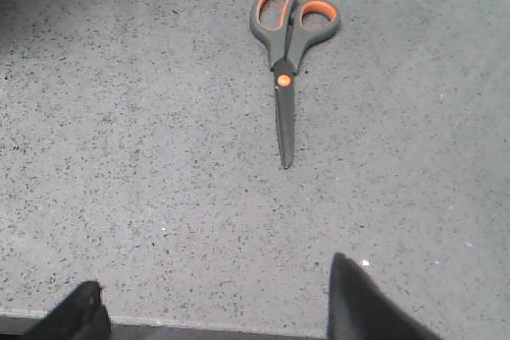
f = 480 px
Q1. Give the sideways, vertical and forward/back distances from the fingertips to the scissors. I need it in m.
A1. 0.059 right / 0.037 up / 0.327 forward

